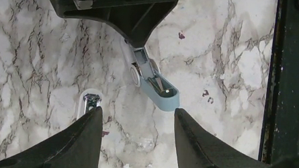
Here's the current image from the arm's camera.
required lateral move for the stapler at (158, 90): Right
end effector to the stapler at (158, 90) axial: 82 mm
